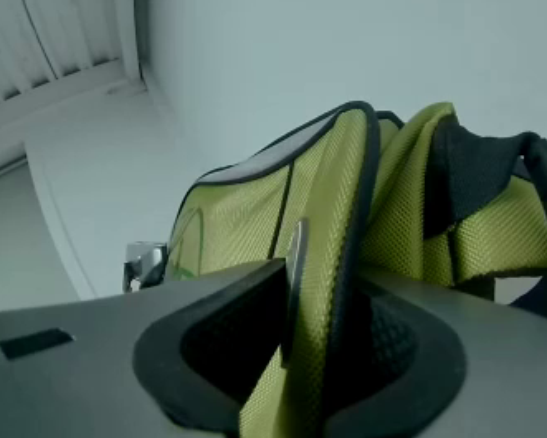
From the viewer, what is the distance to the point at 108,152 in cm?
163.8

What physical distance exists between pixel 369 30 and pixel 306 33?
145 millimetres

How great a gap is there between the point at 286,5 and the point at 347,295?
546 mm

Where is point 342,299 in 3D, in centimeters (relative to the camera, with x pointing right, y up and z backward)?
(2.4, -3.0, -8.9)

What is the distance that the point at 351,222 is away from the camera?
0.09 metres

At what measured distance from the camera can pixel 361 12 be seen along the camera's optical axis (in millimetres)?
300

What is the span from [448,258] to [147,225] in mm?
1773

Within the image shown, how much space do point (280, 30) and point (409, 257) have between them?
55.1 centimetres

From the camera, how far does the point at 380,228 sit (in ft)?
0.33

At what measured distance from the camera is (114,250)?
156.8cm

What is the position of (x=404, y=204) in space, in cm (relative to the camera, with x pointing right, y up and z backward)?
(5.5, 0.4, -9.7)

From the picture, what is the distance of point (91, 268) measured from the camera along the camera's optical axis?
1.53m

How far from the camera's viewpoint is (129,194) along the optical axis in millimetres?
1632

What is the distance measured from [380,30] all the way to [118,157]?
186.8cm

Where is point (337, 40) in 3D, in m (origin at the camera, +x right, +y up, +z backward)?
(0.114, 0.323, -0.367)

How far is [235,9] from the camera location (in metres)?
0.50

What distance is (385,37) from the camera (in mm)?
302
